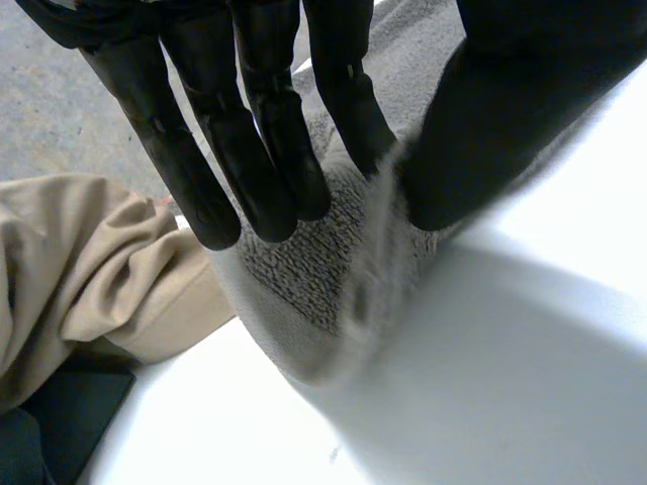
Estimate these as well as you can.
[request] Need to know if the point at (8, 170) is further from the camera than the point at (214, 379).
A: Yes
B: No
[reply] A
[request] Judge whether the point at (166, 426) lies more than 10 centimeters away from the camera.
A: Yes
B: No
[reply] A
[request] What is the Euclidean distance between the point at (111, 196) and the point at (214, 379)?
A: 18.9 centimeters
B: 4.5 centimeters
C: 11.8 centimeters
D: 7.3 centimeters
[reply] C
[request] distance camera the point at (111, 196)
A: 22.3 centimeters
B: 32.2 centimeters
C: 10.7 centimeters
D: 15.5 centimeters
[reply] A
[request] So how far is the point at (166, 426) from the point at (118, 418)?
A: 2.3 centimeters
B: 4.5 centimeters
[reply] B
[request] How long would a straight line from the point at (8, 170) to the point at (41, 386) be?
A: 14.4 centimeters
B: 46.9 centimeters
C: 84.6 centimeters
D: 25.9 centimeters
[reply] B
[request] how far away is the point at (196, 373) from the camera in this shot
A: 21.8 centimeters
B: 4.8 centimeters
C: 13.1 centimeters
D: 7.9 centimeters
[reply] A
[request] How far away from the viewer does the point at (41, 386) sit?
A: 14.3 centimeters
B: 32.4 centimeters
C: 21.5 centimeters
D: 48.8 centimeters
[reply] C
